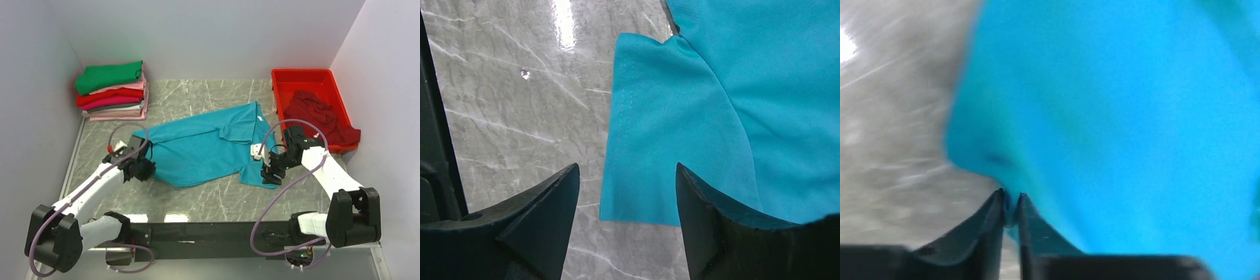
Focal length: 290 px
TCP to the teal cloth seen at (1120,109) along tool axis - 0.072 m
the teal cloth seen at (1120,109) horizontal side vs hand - Right
